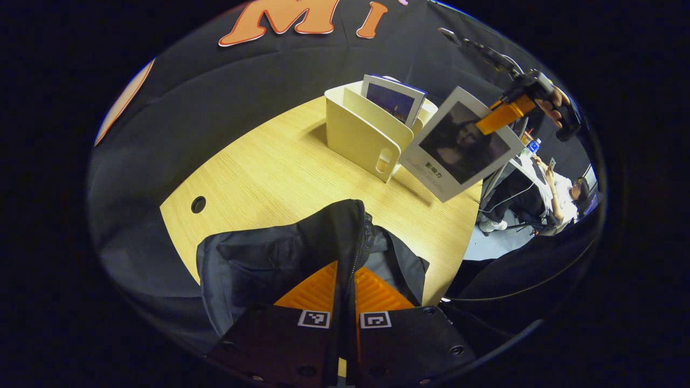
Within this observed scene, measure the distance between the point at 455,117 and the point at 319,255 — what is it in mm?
357

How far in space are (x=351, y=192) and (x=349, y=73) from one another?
691mm

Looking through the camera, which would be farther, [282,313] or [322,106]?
[322,106]

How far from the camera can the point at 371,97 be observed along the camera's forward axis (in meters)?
0.389

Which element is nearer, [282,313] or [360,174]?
[282,313]

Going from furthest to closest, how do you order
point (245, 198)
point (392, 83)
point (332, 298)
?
1. point (245, 198)
2. point (392, 83)
3. point (332, 298)

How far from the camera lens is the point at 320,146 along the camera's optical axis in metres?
0.503

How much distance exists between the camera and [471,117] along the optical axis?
191 mm

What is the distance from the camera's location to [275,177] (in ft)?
1.426

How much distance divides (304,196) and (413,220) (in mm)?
278

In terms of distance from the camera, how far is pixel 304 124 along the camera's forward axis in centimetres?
55.7

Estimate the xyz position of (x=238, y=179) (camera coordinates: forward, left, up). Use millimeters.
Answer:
(423, 296, 57)

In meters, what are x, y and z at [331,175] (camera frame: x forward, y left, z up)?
(0.450, 0.031, 0.064)

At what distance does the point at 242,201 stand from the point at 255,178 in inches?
3.27

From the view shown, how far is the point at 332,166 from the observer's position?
468 mm

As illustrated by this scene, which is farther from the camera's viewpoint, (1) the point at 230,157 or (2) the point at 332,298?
(1) the point at 230,157

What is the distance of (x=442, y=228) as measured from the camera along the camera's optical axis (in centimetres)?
39.5

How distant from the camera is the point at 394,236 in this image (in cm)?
32.7

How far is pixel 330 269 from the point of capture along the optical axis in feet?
0.406

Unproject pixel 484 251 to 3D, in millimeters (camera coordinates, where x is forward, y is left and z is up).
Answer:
(1232, -1439, -624)

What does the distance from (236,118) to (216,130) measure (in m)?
0.079

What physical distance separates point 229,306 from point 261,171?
1.290ft

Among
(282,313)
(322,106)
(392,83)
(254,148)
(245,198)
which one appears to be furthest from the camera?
(322,106)
